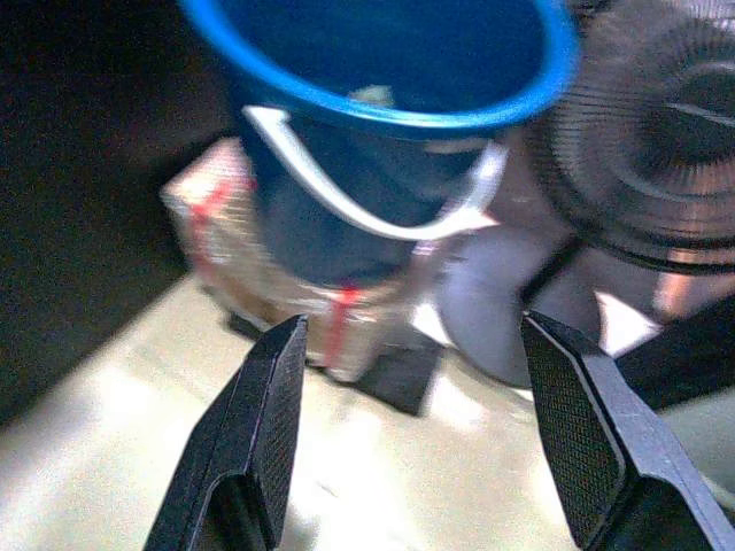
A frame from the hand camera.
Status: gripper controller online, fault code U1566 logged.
What distance is point (569, 109) from the camera at?
Answer:
Around 502 mm
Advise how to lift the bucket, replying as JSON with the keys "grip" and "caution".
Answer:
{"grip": "raise the carrying handle and hold it at the middle", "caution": "lift slowly and keep it level in case there is something inside"}
From where this photo was taken, how far away is point (124, 347)?
Answer:
Around 742 mm
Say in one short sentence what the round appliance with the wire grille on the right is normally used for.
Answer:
It is a fan, used to blow air and cool people or a room.
So which is further, point (539, 94) or point (625, 445)?
Answer:
Point (539, 94)
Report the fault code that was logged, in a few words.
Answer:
Fault code U1566
What is the distance between the camera and the white handle at (364, 218)?
Answer:
Around 369 mm
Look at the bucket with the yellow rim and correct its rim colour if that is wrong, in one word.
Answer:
Blue
